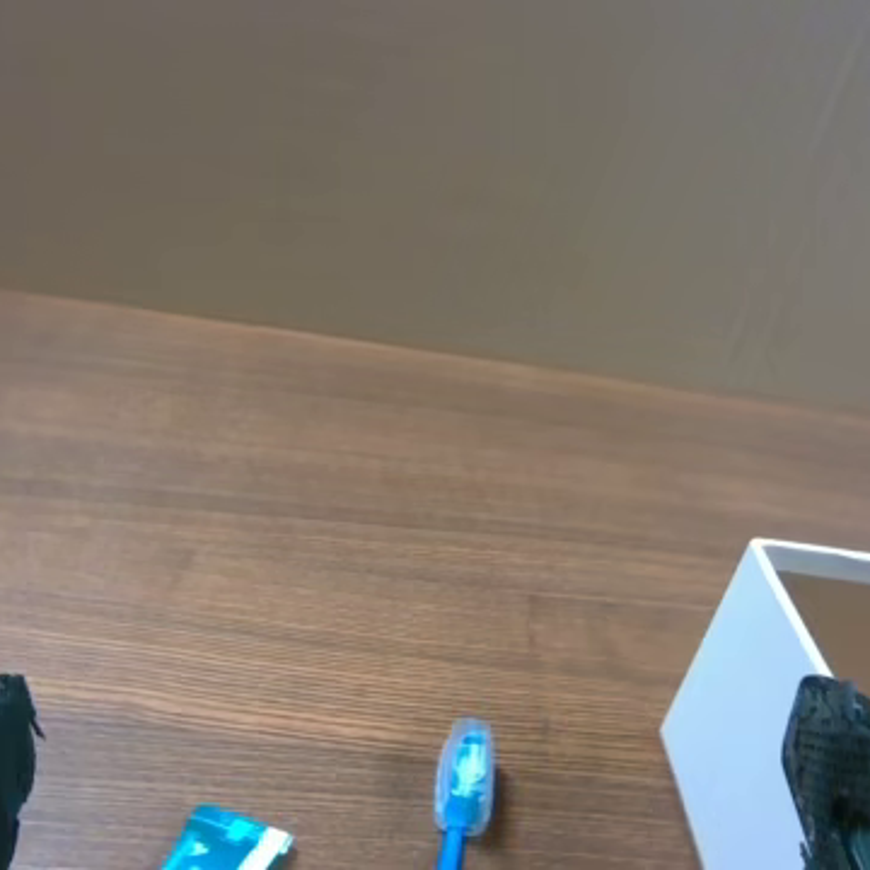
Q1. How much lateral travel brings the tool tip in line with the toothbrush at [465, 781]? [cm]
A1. Right by 1.8 cm.

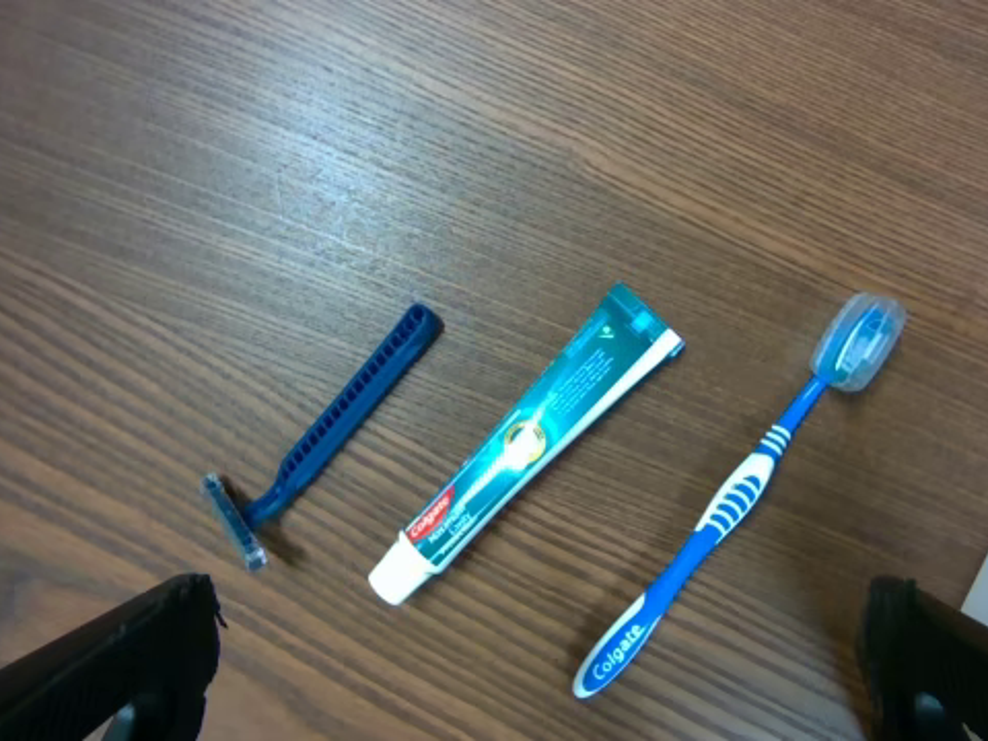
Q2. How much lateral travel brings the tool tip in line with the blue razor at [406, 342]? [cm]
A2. Left by 5.0 cm.

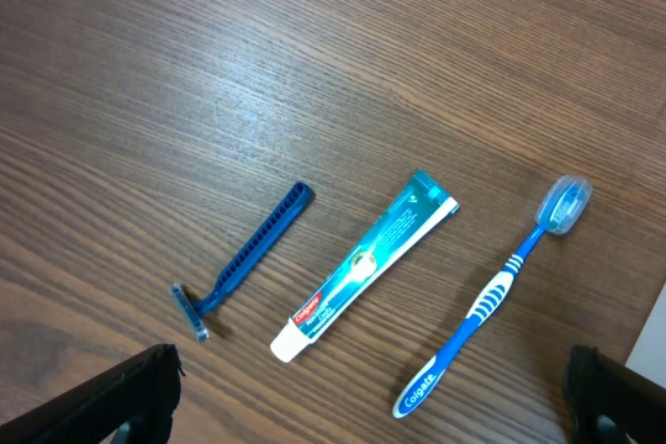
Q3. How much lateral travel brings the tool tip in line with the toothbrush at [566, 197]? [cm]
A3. Right by 11.5 cm.

